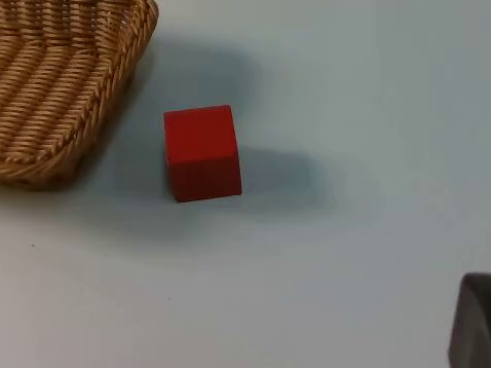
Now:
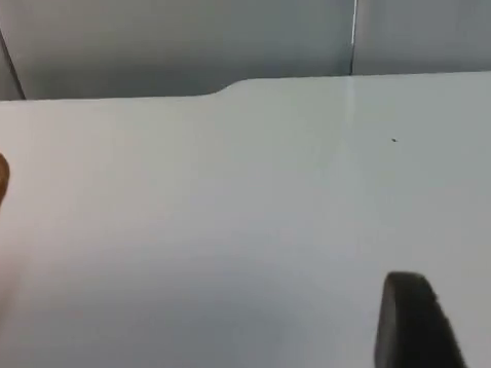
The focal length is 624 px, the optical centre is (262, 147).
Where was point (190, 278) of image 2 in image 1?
[220, 53]
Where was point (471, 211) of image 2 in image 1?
[485, 4]
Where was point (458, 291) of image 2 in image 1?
[467, 66]
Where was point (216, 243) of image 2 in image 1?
[243, 26]
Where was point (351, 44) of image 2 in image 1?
out of view
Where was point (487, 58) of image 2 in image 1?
out of view
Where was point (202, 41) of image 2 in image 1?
out of view
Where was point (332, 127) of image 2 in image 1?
out of view
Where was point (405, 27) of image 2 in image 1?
out of view
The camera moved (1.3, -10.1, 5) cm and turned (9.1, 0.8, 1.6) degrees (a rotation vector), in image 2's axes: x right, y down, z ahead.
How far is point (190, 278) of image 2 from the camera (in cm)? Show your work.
Match in image 1: (220, 53)
Lens distortion: small
With the camera's turn undone = (220, 53) rotated by (-9.1, -0.8, -1.6) degrees = (211, 154)
Disparity in y = 154 - 278 = -124 px
Pixels from centre = 154 - 147 = 7 px
Depth = (focal length * move down - pixels from centre * move ahead) / disparity = (624 * (-10.1) - 7 * 5) / (-124) = (-6302.4 - 35) / (-124) = -6337.4 / (-124) = 51.1 cm
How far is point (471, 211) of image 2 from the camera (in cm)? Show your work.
Match in image 1: (485, 4)
Lens distortion: small
With the camera's turn undone = (485, 4) rotated by (-9.1, -0.8, -1.6) degrees = (467, 100)
Disparity in y = 100 - 211 = -111 px
Pixels from centre = 100 - 147 = -47 px
Depth = (focal length * move down - pixels from centre * move ahead) / disparity = (624 * (-10.1) - (-47) * 5) / (-111) = (-6302.4 - (-235)) / (-111) = -6067.4 / (-111) = 54.7 cm
